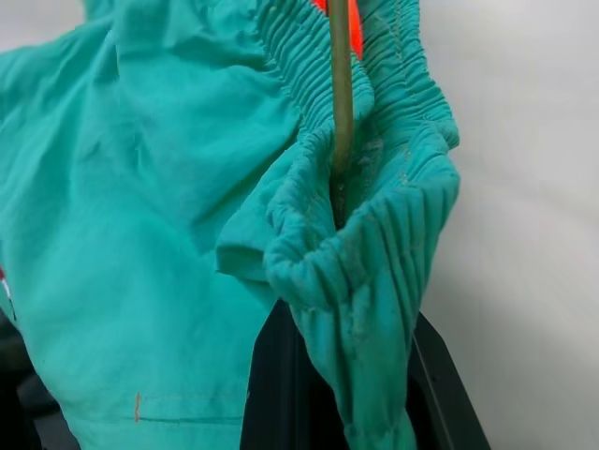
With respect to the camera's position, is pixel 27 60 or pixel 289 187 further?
pixel 27 60

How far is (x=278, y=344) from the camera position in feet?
0.209

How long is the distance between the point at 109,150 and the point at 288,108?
0.080 m

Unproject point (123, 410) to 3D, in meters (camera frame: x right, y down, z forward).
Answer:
(-0.047, 0.051, 0.100)

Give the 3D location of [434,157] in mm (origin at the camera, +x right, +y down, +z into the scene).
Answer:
(28, -13, 74)

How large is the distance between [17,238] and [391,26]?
15.2 centimetres

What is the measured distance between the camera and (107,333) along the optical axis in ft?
0.381

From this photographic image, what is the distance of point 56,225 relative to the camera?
0.473ft

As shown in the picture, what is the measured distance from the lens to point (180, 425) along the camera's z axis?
0.095 meters

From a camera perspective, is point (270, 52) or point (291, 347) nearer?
point (291, 347)

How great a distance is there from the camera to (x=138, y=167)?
0.456 ft

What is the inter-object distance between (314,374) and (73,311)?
0.101 m

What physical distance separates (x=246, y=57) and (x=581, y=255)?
0.151 m

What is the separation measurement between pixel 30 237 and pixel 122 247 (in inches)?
1.78

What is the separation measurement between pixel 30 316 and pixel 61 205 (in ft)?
0.144

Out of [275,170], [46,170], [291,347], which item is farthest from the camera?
[46,170]

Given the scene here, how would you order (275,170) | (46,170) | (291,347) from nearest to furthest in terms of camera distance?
(291,347)
(275,170)
(46,170)

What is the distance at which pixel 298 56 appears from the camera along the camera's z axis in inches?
4.40

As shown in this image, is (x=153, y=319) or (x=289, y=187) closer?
(x=289, y=187)

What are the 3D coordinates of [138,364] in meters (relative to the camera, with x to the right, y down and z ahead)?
(-0.045, 0.040, 0.106)

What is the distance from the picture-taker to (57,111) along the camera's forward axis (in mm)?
166

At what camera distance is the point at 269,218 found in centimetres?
6.9

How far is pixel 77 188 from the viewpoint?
0.489 feet
